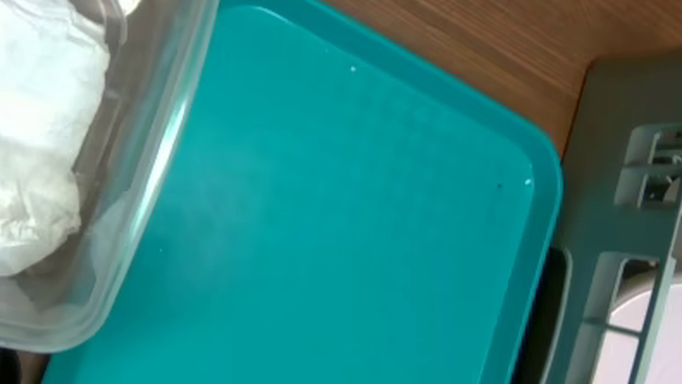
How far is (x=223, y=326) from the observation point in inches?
12.71

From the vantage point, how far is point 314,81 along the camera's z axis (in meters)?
0.349

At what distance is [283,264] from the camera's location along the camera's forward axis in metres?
0.340

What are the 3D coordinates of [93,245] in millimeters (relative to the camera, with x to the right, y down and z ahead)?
(-99, 22, 224)

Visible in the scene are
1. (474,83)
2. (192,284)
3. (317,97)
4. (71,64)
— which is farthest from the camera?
(474,83)

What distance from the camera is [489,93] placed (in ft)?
1.366

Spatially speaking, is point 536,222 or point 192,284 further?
point 536,222

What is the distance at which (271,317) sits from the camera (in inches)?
13.23

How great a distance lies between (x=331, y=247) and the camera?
35.5 centimetres

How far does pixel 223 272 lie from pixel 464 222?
0.581 feet

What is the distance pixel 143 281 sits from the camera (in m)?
0.303

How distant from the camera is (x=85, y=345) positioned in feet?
0.945

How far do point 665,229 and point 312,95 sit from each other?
0.245m

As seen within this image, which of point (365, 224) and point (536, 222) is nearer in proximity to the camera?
point (365, 224)

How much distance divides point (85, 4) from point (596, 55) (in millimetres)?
387

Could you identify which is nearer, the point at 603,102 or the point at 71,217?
the point at 71,217

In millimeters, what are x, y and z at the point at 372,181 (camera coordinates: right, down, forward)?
(21, -6, 368)

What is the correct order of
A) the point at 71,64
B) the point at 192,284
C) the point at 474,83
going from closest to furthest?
the point at 71,64 < the point at 192,284 < the point at 474,83

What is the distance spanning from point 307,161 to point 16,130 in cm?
15.7

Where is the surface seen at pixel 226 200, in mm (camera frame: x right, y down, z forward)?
(-66, 5, 324)

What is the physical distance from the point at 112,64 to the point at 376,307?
21.5 cm

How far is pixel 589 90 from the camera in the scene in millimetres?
455

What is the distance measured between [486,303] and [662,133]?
0.562 feet
